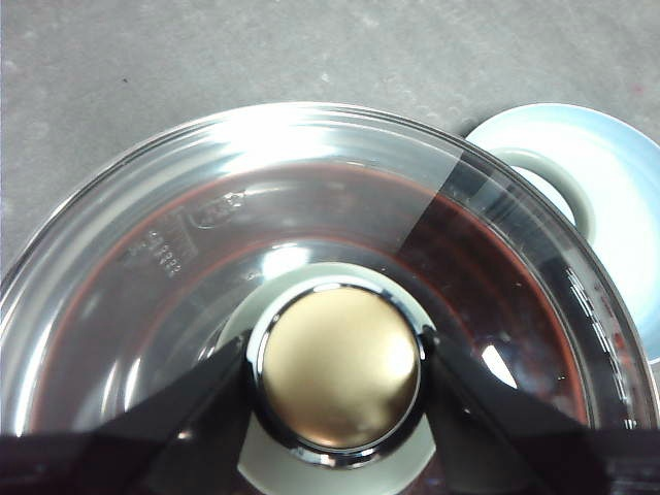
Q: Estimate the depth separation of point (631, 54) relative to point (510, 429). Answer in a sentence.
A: It's 0.345 metres farther away.
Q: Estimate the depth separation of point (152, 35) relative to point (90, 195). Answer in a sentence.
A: It's 0.208 metres farther away.
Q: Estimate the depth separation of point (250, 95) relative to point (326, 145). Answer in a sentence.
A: It's 0.175 metres farther away.
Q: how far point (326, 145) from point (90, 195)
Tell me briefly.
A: ~0.094 metres
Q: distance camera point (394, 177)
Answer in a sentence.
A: It's 0.198 metres away.
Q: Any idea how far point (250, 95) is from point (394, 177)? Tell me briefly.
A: Just about 0.218 metres.
